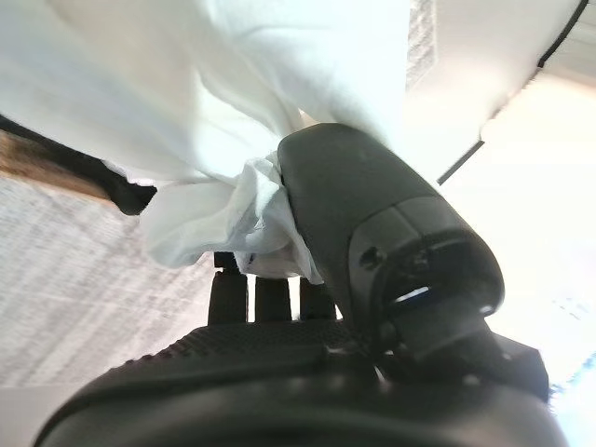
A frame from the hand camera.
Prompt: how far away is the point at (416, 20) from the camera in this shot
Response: Roughly 129.0 centimeters.

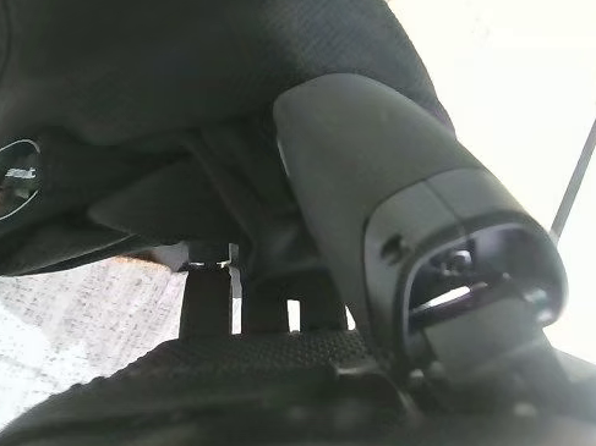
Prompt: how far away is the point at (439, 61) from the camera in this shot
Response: Roughly 145.6 centimeters.

